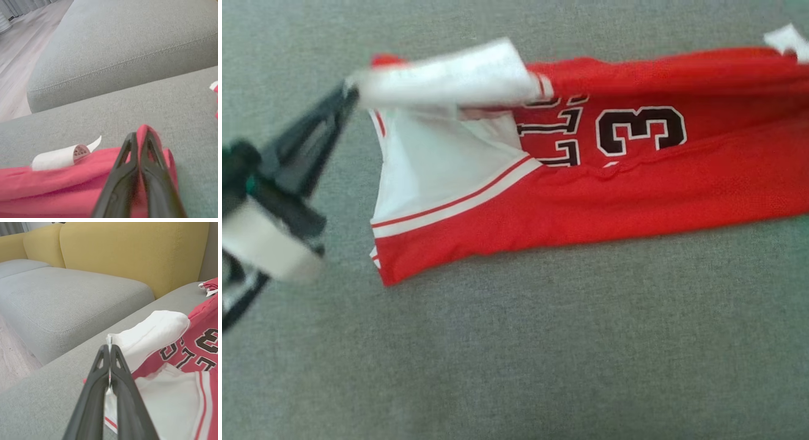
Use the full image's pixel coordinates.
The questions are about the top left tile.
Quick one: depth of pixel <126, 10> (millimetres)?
Approximately 557 mm.
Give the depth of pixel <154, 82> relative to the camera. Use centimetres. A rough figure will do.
Approximately 30 cm.
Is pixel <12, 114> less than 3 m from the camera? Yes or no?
Yes.
